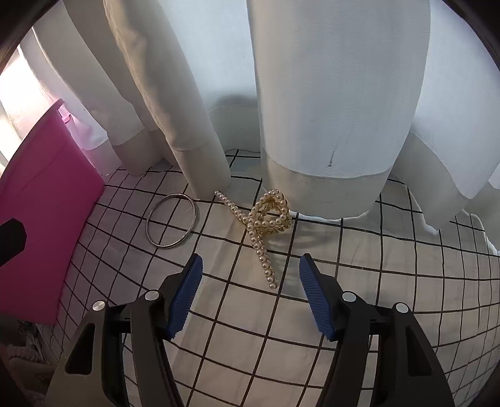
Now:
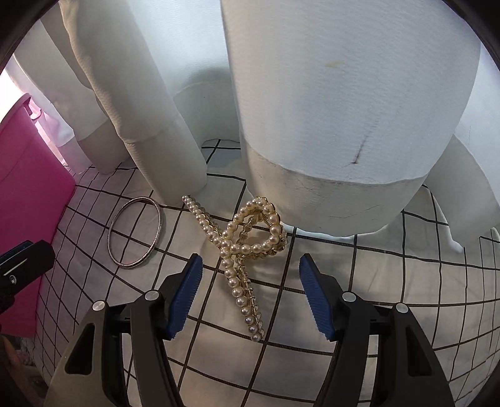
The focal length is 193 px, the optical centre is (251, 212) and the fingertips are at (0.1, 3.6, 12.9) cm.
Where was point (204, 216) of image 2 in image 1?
[234, 204]
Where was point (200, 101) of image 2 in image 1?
[224, 119]
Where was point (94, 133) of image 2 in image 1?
[130, 140]
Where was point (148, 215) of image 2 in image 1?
[184, 207]
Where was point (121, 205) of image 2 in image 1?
[157, 200]
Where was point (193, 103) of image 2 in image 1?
[218, 121]
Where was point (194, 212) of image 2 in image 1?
[226, 201]
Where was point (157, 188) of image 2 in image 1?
[194, 185]
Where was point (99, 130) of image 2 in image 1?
[135, 137]
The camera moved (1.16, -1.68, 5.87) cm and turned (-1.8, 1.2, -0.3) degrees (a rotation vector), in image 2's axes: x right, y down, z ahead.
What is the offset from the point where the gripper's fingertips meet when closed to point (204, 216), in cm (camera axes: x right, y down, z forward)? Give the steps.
Same point in image 1: (234, 204)
Lens distortion: small
Without the rotation = (234, 204) rotated by (1.8, -1.2, 0.3) degrees = (230, 198)
Disparity in x = 230 - 204 = 26 px
Pixels from centre = 230 - 251 = -21 px
Depth = (focal length * move right - pixels from centre * move ahead) / disparity = (193 * 1.16 - (-21) * 5.87) / 26 = (223.88 - (-123.27)) / 26 = 347.15 / 26 = 13.4 cm
Right of the camera = (x - centre x) * depth / focal length = (204 - 251) * 13.4 / 193 = -3.3 cm
Down from the camera = (y - centre y) * depth / focal length = (216 - 212) * 13.4 / 193 = 0.3 cm
Offset = (right, down, depth) - fingertips = (-3.3, 0.3, 13.4) - (0.1, 3.6, 12.9) = (-3.4, -3.3, 0.5) cm
Between the fingers? no
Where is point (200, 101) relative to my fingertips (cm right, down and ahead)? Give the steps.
Same point in image 1: (224, 119)
Lens distortion: too large to triangulate
Estimated depth ≈ 16.2 cm
Right of the camera ≈ -5.0 cm
Down from the camera ≈ -10.9 cm
Offset = (right, down, depth) - fingertips = (-5.0, -10.9, 16.2) - (0.1, 3.6, 12.9) = (-5.1, -14.5, 3.3) cm
Between the fingers? no
